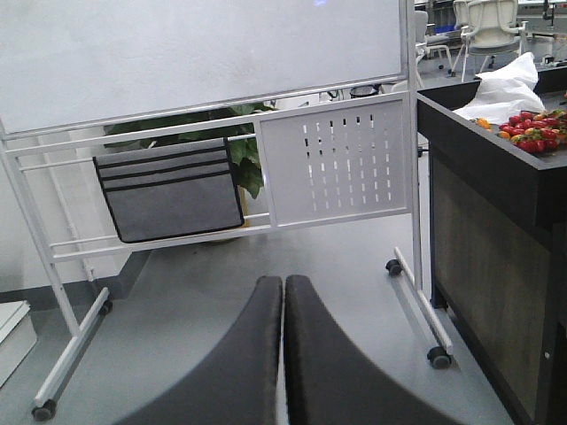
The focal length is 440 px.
deeper object, pixel (496, 316) vs pixel (180, 359) = pixel (180, 359)
less depth (pixel (97, 234) vs pixel (460, 274)) = pixel (460, 274)
pixel (199, 62) distance from lens (metres) = 1.25
depth reading for pixel (356, 260) (metres) = 2.03
pixel (101, 245) distance from lens (metres) = 1.78
